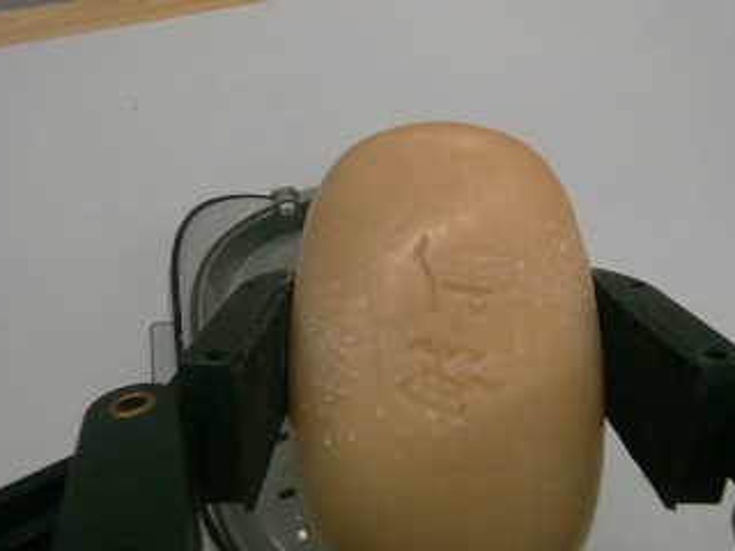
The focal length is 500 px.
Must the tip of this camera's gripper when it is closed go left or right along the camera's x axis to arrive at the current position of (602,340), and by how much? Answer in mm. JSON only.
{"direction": "right", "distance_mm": 28}

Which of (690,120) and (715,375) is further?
(690,120)

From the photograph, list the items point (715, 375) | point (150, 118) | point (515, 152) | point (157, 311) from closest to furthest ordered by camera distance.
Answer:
point (715, 375) < point (515, 152) < point (157, 311) < point (150, 118)

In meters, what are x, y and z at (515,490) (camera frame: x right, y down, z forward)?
(0.022, 0.032, 0.072)

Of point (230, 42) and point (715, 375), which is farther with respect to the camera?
point (230, 42)

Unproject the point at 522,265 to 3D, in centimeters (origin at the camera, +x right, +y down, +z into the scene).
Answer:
(2.5, -0.2, 8.1)

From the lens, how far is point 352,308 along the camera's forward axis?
80mm

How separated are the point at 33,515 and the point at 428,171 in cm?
7.6

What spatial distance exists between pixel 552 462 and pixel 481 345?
0.020 meters

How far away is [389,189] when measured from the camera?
3.40 inches

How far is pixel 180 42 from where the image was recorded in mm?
303

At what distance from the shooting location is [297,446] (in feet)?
0.271

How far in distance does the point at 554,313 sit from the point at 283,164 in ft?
0.651

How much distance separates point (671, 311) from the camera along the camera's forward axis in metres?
0.078

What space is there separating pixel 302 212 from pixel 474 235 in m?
0.113

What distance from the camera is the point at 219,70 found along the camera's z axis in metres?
0.291

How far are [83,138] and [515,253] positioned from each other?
25.6 cm

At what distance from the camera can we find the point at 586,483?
0.077 meters

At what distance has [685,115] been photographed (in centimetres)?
27.8

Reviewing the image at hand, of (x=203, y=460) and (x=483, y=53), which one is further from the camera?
(x=483, y=53)

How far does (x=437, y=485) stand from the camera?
7.2 centimetres

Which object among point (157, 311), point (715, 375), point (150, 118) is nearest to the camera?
point (715, 375)

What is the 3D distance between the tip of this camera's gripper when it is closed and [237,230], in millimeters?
94

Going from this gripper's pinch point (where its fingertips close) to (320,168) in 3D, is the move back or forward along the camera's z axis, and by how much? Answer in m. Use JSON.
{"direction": "forward", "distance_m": 0.139}

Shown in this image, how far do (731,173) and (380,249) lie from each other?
26.2 centimetres

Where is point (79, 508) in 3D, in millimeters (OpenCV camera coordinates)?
(-29, 24, 51)

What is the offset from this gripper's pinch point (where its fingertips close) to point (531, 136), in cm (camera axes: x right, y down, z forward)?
(7.5, -8.3, 15.3)
